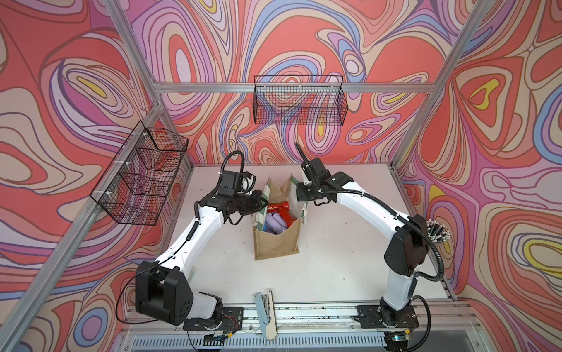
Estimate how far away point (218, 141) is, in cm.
114.3
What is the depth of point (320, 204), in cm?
70.9
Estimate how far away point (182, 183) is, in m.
1.20
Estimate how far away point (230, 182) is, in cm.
63.0
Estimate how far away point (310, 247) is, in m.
0.92
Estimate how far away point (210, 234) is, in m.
0.53
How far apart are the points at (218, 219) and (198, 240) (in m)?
0.08
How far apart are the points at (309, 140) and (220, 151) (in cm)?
49.6
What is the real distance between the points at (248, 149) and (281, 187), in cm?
41.1
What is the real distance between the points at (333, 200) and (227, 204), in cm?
29.9
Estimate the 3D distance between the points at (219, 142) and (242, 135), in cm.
13.6
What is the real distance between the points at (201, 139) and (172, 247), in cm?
79.1
